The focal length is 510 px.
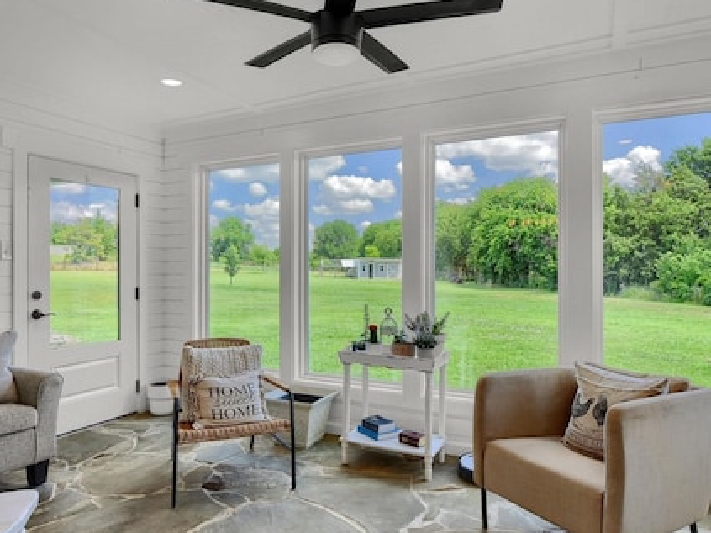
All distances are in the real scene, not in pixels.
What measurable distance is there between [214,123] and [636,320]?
3.58 metres

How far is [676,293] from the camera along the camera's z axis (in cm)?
317

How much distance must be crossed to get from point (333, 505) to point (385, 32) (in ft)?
8.46

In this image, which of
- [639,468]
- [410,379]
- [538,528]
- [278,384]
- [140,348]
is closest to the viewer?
[639,468]

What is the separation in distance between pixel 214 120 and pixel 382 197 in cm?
168

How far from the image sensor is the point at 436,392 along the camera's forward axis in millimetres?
3642

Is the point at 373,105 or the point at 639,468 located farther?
the point at 373,105

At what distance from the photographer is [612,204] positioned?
3.28m

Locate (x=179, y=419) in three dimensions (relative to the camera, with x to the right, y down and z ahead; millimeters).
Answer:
(-1000, 863, 2864)

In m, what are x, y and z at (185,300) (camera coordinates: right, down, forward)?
(-1.55, 0.31, 4.63)

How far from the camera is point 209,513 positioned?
2623mm

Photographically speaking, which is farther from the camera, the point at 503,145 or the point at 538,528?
the point at 503,145

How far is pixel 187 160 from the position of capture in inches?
182

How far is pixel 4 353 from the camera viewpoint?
2.91 m

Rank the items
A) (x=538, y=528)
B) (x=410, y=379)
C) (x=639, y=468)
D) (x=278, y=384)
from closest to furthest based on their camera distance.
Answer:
1. (x=639, y=468)
2. (x=538, y=528)
3. (x=278, y=384)
4. (x=410, y=379)

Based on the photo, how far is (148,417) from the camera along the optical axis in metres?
4.27

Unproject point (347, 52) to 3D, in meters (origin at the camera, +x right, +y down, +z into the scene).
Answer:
(-0.04, -0.84, 2.01)

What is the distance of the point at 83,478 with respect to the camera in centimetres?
301

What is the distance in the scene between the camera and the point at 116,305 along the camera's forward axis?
4289 millimetres

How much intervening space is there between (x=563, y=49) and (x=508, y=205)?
101 cm

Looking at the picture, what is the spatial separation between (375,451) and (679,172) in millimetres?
2584

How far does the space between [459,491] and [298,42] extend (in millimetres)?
2494
